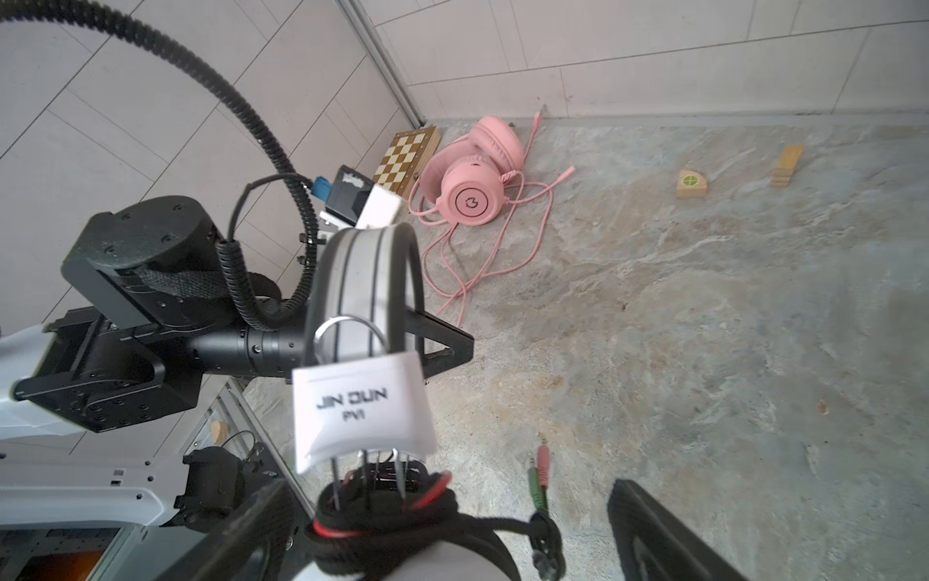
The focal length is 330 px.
In this wrist-cam shot, is the white tag on the left or the right side of the fingers?
1. left
2. right
Answer: 1.
How far past the fingertips, in the pointing direction, is the white tag?
1. 0.023m
2. 0.037m
Answer: 1.
